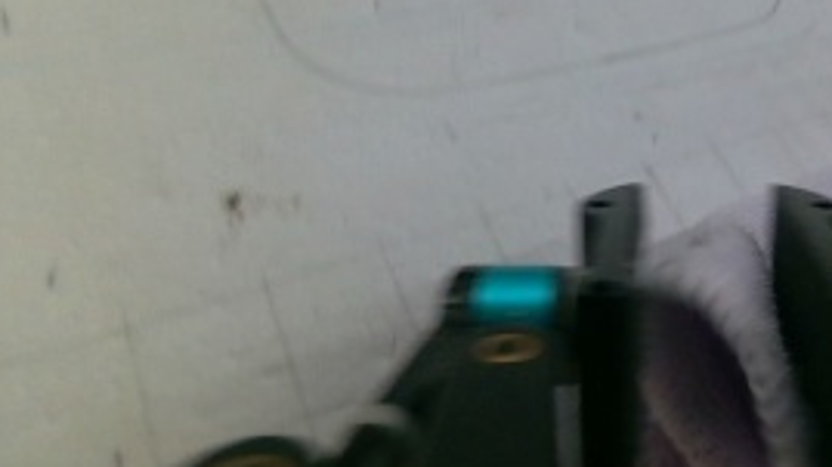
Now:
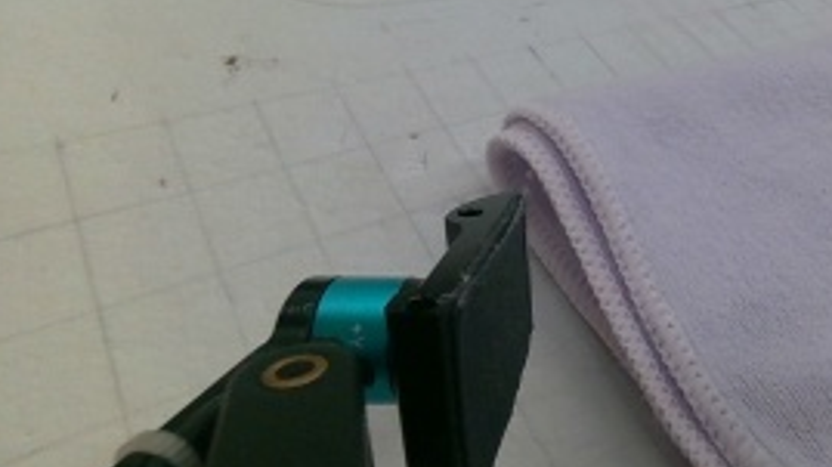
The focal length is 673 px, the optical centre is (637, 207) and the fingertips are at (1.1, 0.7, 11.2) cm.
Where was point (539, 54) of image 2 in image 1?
[660, 179]
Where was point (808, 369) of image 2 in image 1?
out of view
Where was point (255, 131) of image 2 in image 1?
[265, 342]
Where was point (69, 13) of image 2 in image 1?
out of view
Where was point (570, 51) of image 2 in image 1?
[700, 172]
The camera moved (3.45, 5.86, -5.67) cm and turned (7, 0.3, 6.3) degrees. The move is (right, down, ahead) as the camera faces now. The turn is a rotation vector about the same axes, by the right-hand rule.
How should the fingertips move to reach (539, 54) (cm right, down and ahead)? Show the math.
Match in image 1: (660, 179)
Lens distortion: small
With the camera's turn undone = (660, 179) rotated by (-7, -0.3, -6.3) degrees = (658, 259)
Disparity in y = 259 - 54 = 205 px
Pixels from centre = 259 - 207 = 52 px
Depth = (focal length × move down - pixels from centre × move ahead) / disparity = (673 × 5.86 - 52 × (-5.67)) / 205 = (3943.78 - (-294.84)) / 205 = 4238.62 / 205 = 20.7 cm
Right of the camera = (x - centre x) × depth / focal length = (539 - 637) × 20.7 / 673 = -3.0 cm
Down from the camera = (y - centre y) × depth / focal length = (54 - 207) × 20.7 / 673 = -4.7 cm
Offset = (right, down, depth) - fingertips = (-3.0, -4.7, 20.7) - (1.1, 0.7, 11.2) = (-4.1, -5.4, 9.5) cm
Between the fingers? no
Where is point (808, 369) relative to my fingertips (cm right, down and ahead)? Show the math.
Match in image 1: out of view, so can't triangulate
Depth ≈ 13.2 cm
Right of the camera = (x - centre x) × depth / focal length = (808 - 637) × 13.2 / 673 = 3.4 cm
Down from the camera = (y - centre y) × depth / focal length = (369 - 207) × 13.2 / 673 = 3.2 cm
Offset = (right, down, depth) - fingertips = (3.4, 3.2, 13.2) - (1.1, 0.7, 11.2) = (2.3, 2.5, 2.0) cm
Between the fingers? no
